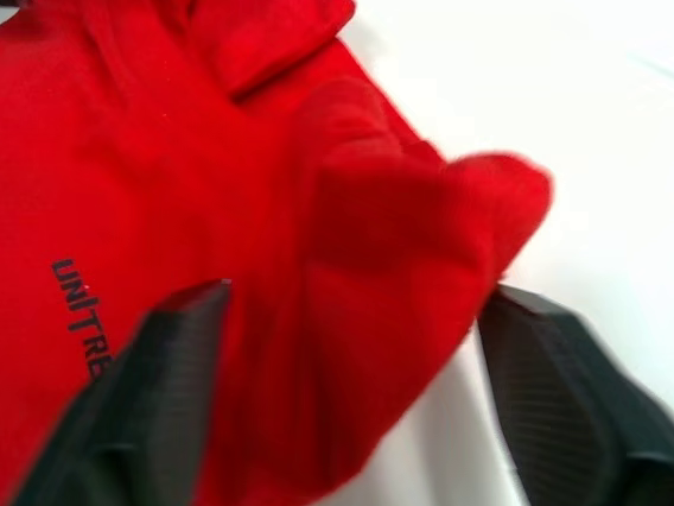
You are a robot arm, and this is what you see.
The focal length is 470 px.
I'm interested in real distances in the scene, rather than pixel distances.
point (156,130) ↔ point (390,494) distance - 0.135 metres
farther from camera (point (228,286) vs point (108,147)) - point (108,147)
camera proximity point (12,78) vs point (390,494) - point (390,494)
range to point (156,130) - 0.160 metres
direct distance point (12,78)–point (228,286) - 0.135 metres
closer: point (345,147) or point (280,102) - point (345,147)
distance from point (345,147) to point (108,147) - 0.098 metres
